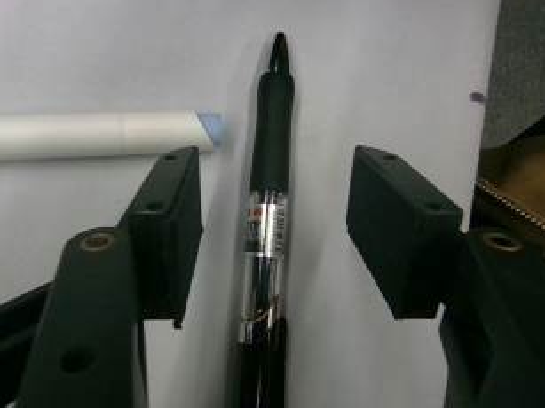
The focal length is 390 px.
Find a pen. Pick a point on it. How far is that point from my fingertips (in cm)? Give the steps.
Where the fingertips would meet: at (283, 217), depth ≈ 11.2 cm
Pen: at (263, 332), depth ≈ 10.7 cm
Ahead = object depth - fingertip depth = 10.7 - 11.2 = -0.5 cm
Right of the fingertips ≈ -0.6 cm
Down from the fingertips ≈ 3.2 cm
Total distance = sqrt(ahead^2 + right^2 + down^2) = sqrt((-0.5)^2 + (-0.6)^2 + 3.2^2) = 3.3 cm
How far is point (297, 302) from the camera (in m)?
0.12
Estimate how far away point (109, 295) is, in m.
0.06
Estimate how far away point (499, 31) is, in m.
0.93
